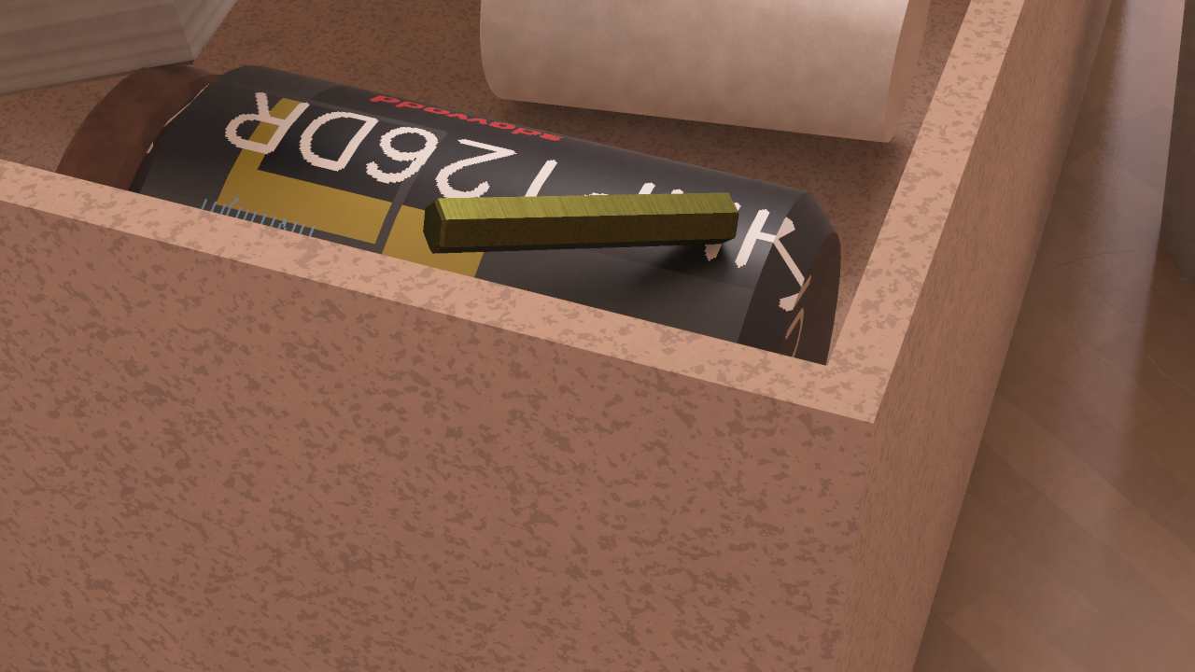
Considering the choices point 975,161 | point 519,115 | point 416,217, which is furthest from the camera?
point 519,115

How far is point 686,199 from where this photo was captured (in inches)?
12.69

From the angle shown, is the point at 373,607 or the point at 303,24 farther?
the point at 303,24

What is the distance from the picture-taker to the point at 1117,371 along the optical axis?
0.433 meters

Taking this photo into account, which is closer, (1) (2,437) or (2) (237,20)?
(1) (2,437)

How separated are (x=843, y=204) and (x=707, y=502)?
0.282 metres

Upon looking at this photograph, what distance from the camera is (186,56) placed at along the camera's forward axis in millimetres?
371

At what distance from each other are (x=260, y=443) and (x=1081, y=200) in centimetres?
31.0

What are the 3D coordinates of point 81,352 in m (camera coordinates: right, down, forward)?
(-0.055, 0.002, 0.212)

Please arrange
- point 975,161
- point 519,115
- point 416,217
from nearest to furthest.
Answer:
point 975,161, point 416,217, point 519,115

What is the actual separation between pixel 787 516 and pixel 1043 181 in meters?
0.226

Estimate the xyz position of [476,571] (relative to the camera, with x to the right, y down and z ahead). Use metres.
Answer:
(-0.013, 0.025, 0.213)

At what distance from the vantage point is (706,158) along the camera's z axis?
47.9 centimetres

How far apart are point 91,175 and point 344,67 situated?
6.27 inches

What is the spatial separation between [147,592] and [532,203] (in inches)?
3.88

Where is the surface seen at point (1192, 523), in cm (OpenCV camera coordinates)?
(12.1, 3.8, 40.1)

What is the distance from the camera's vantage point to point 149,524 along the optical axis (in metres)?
0.228

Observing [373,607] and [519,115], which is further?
[519,115]

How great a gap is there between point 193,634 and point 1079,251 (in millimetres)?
281

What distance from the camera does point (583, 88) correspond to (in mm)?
463

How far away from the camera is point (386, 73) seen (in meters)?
0.503

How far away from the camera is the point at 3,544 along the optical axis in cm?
24.2

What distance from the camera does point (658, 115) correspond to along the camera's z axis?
1.547 ft
